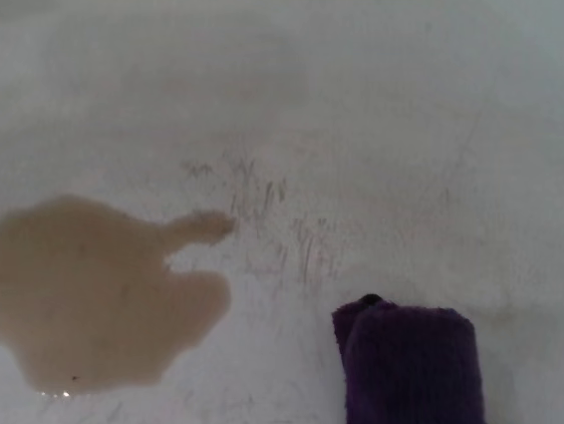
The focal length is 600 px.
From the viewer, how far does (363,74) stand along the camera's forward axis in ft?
0.857

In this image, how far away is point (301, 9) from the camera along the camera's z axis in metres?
0.264

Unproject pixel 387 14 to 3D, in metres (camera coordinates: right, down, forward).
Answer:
(0.047, -0.089, 0.270)

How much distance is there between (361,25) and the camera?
0.876 ft

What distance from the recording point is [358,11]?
0.269 metres

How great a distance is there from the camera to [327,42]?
0.263 m

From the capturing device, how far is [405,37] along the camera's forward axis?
26.8 cm

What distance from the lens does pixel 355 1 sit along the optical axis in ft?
0.885

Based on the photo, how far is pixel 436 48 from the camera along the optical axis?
269 mm

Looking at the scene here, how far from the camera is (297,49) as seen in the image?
0.260 meters
